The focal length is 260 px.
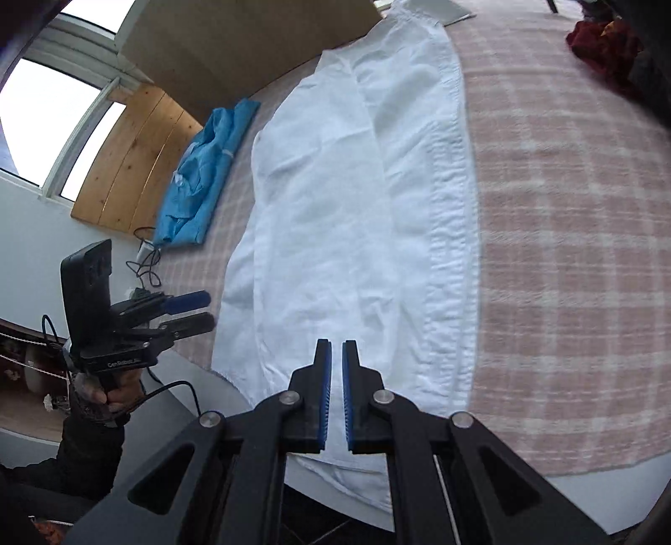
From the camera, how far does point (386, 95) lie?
19.1cm

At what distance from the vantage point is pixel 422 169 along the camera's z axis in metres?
0.166

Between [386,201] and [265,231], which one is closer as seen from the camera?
[386,201]

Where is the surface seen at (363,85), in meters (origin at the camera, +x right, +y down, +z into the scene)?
(0.029, -0.200, 0.210)

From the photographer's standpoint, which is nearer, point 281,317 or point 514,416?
point 514,416

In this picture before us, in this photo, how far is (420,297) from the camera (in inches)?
5.98

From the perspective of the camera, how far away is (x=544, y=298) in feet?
0.368

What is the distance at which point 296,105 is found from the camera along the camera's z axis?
0.799 ft

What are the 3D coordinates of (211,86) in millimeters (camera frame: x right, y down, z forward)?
(-287, -446, 421)

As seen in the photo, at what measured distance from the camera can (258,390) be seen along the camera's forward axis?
8.23 inches

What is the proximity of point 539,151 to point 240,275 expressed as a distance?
0.277m

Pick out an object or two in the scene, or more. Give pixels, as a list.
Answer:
- cable [146, 260]

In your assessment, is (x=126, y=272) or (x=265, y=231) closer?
(x=265, y=231)

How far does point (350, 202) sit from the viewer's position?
0.628 feet

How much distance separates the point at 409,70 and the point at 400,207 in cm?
16.5

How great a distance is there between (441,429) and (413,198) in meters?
0.145

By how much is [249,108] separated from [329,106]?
0.866ft

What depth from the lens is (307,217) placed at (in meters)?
0.209
